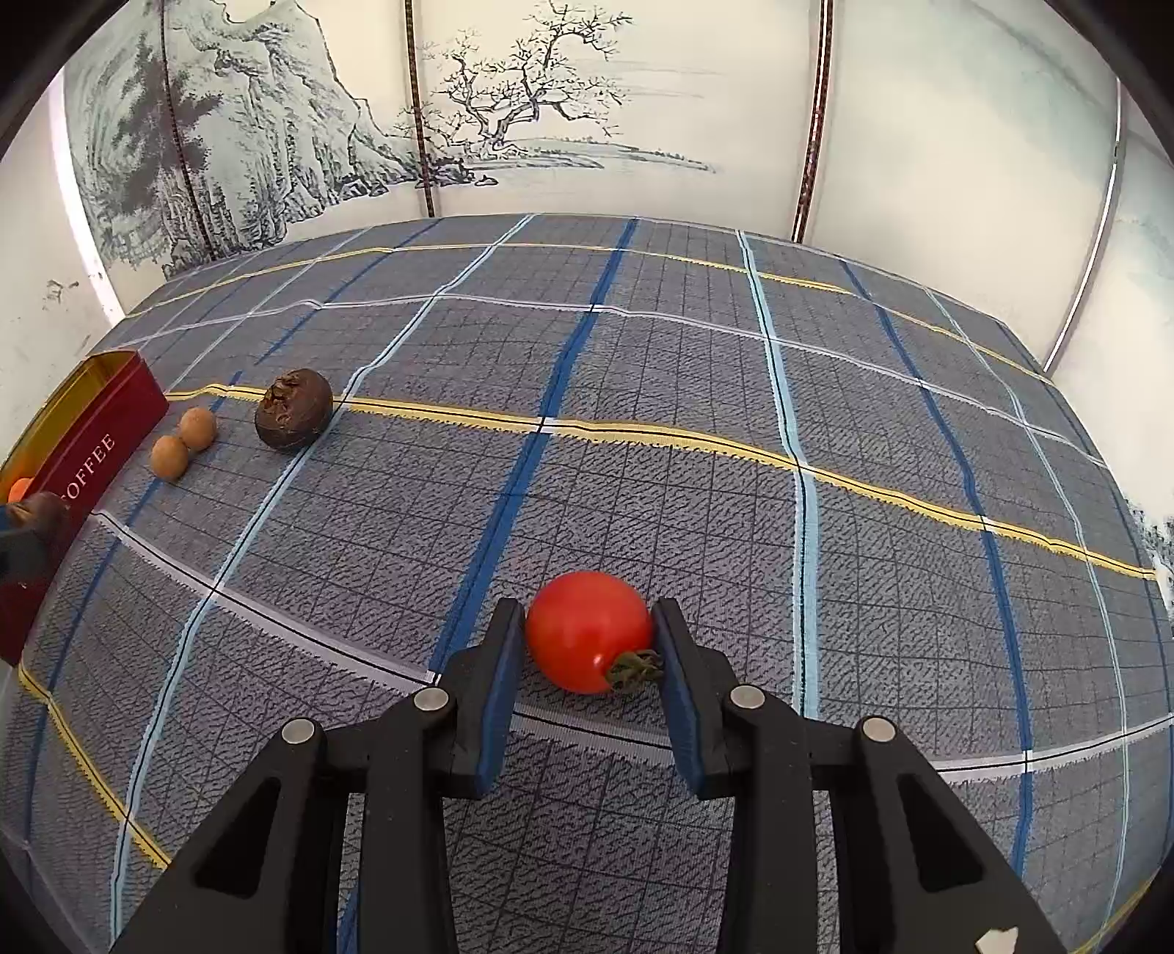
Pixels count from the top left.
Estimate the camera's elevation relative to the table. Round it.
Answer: The camera is at 0.12 m.
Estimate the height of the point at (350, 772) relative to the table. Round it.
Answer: Its height is 0.05 m.
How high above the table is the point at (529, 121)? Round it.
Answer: It's 0.10 m up.
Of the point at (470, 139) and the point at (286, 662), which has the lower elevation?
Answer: It's the point at (286, 662).
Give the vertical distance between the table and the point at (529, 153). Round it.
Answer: Its height is 0.05 m.
